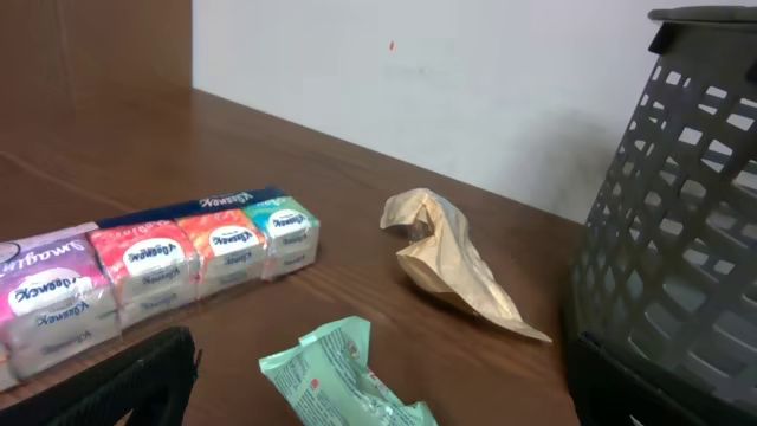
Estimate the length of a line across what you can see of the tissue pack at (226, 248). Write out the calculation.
Actual span ≈ 5.8 cm
Endpoints: (216, 213), (236, 282)
Span in the image = sqrt((236 - 216)^2 + (282 - 213)^2) = 72 px
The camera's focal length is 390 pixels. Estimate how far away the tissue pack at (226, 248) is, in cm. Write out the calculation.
Distance = focal length * actual span / span in the image = 390 * 5.8 / 72 = 31.4 cm
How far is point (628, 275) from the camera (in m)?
0.263
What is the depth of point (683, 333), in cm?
21.3
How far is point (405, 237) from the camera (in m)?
0.453
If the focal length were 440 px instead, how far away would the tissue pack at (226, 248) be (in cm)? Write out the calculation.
Distance = focal length * actual span / span in the image = 440 * 5.8 / 72 = 35.4 cm
